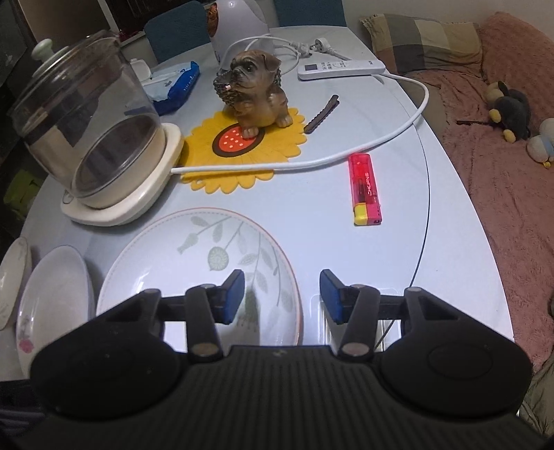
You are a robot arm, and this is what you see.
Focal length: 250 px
(1) Tell me how far into the scene the spot at (151, 226) sits, measured from the camera.
Solution: Approximately 23 cm.
(2) How far away from the viewer does the spot at (213, 222) sit?
Solution: Approximately 22 cm.
(3) In terms of depth, which comes first from the camera: the spot at (459, 195) or the spot at (168, 173)?
Solution: The spot at (459, 195).
(4) Quick one: depth of the spot at (328, 156)?
Solution: Approximately 27 cm.
(5) How far from the camera would you say the spot at (95, 263) is?
Solution: Approximately 26 cm.
